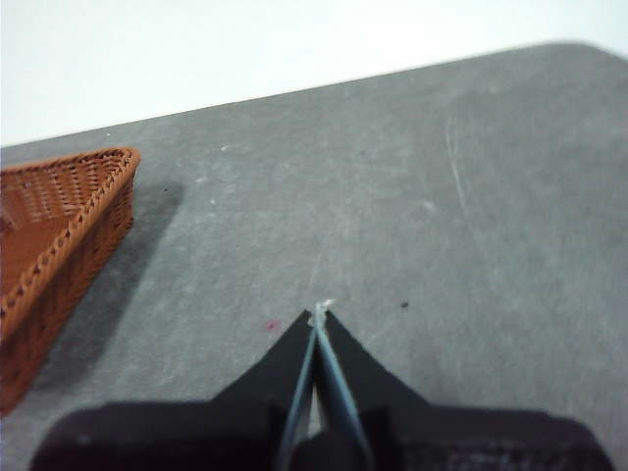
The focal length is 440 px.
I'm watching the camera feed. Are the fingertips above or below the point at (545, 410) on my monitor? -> The fingertips appear above the point at (545, 410) in the image.
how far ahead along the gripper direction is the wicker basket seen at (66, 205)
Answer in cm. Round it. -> 33 cm ahead.
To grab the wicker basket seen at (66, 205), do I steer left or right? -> The wicker basket seen at (66, 205)? left.
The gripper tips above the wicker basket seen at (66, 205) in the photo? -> No.
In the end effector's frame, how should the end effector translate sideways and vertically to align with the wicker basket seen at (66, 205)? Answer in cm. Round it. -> Shift 26 cm left and 6 cm down.
